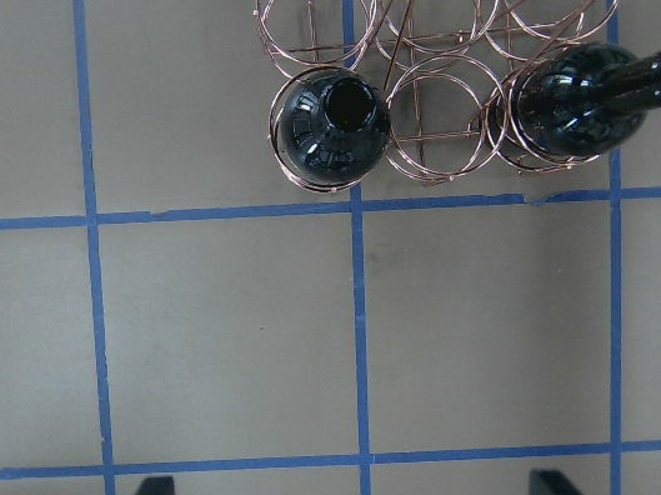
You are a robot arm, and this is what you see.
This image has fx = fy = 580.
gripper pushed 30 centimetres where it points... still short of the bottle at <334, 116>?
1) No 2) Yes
1) No
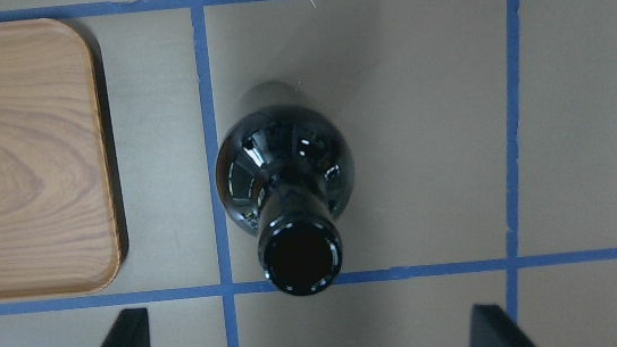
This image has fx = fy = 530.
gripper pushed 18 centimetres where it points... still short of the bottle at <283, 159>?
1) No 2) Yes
1) No
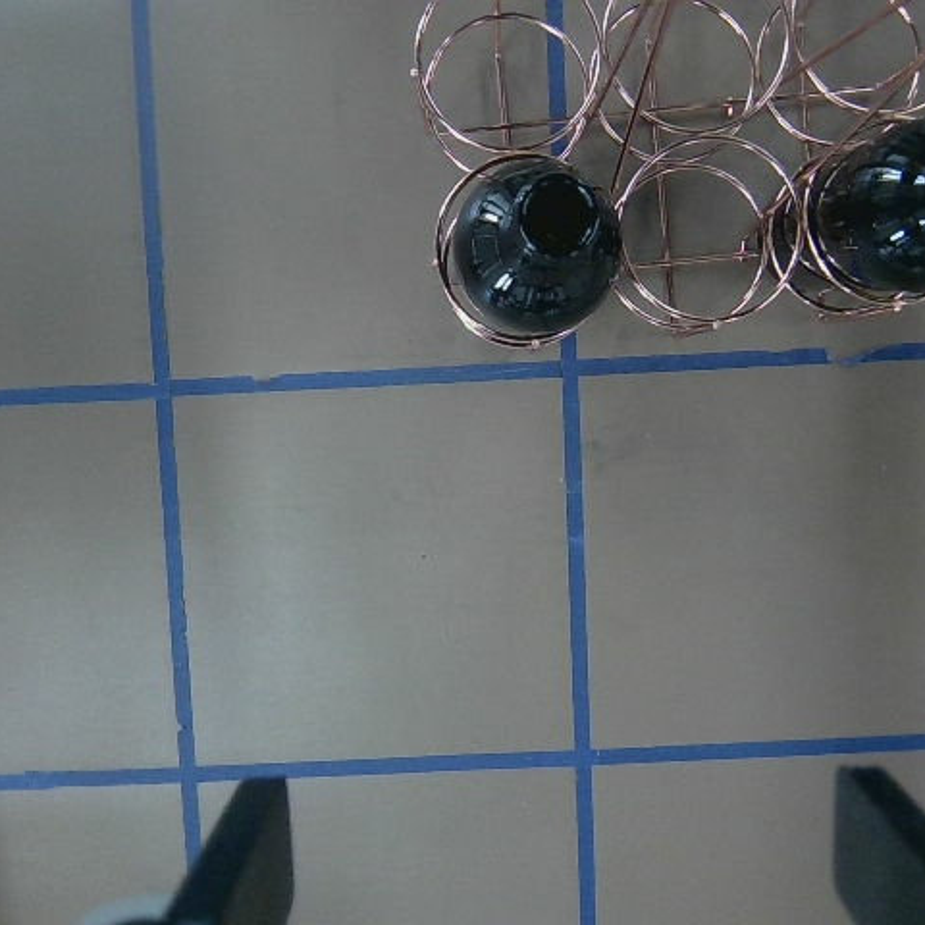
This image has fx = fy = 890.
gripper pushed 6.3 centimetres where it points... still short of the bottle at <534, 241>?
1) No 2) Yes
2) Yes
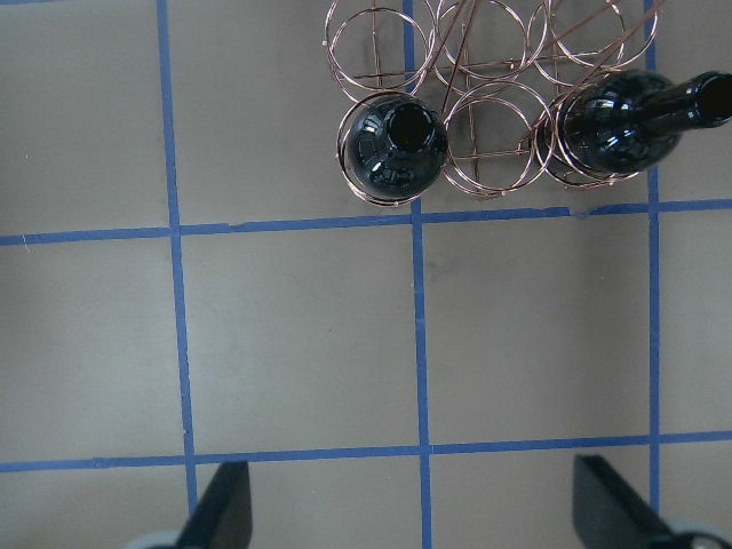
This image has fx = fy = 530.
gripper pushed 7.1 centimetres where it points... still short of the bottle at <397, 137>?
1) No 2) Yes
2) Yes
